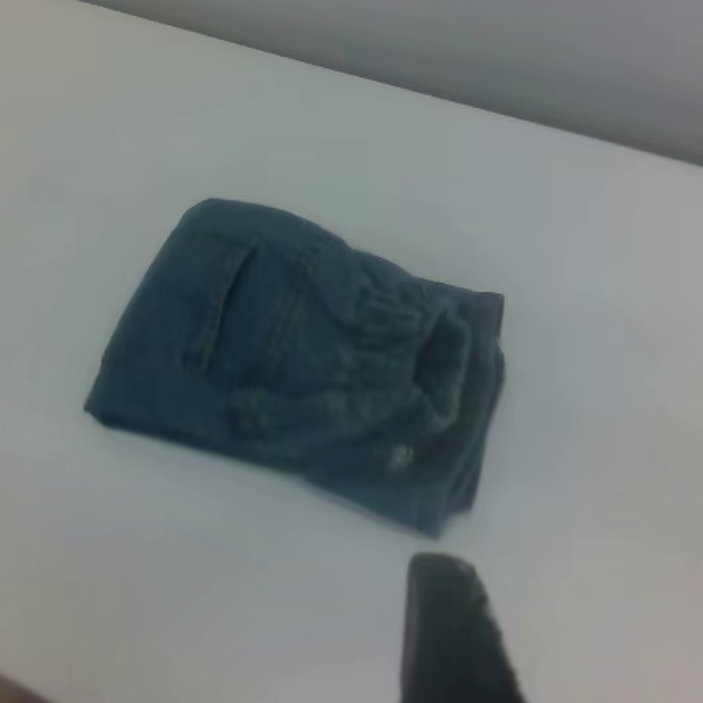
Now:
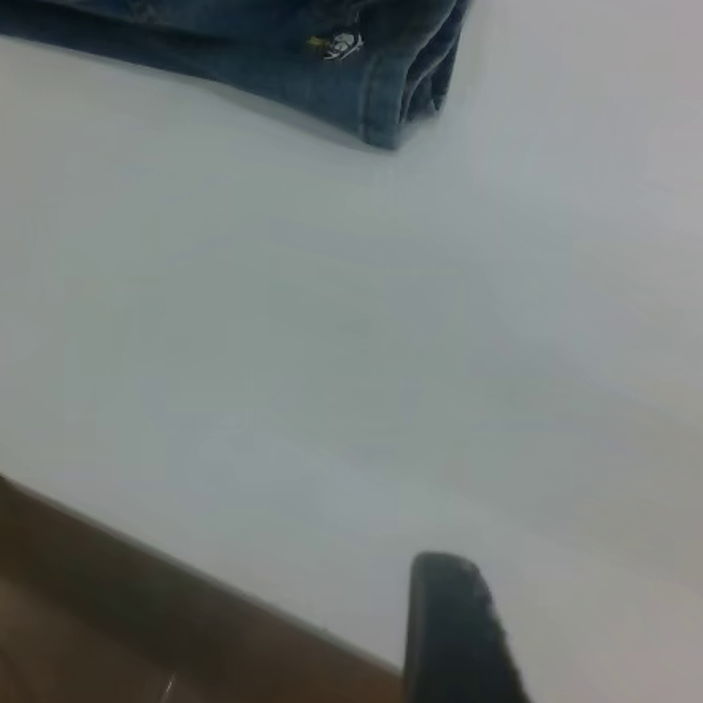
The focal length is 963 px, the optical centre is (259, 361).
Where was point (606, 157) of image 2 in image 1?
[601, 550]
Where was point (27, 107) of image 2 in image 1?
[165, 498]
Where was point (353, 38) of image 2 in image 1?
[405, 450]
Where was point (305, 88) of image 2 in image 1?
[372, 496]
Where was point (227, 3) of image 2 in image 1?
[316, 442]
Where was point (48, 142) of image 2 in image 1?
[181, 528]
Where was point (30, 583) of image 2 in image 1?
out of view
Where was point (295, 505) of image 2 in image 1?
out of view
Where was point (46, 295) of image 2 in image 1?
[183, 660]
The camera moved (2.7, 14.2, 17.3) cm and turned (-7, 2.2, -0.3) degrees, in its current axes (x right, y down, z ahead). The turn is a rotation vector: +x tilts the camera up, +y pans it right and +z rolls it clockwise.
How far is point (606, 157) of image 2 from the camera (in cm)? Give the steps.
Same point in image 1: (601, 550)
Lens distortion: small
With the camera's turn undone = (601, 550) rotated by (7, -2.2, 0.3) degrees = (554, 430)
Disparity in y = 430 − 157 = 273 px
Pixels from centre = 430 − 361 = 69 px
Depth = (focal length × move down − pixels from centre × move ahead) ÷ disparity = (963 × 14.2 − 69 × 17.3) ÷ 273 = (13674.6 − 1193.7) ÷ 273 = 12480.9 ÷ 273 = 45.7 cm
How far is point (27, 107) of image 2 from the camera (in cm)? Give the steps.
Same point in image 1: (165, 498)
Lens distortion: small
With the camera's turn undone = (165, 498) rotated by (7, -2.2, 0.3) degrees = (128, 379)
Disparity in y = 379 − 107 = 272 px
Pixels from centre = 379 − 361 = 18 px
Depth = (focal length × move down − pixels from centre × move ahead) ÷ disparity = (963 × 14.2 − 18 × 17.3) ÷ 272 = (13674.6 − 311.4) ÷ 272 = 13363.2 ÷ 272 = 49.1 cm
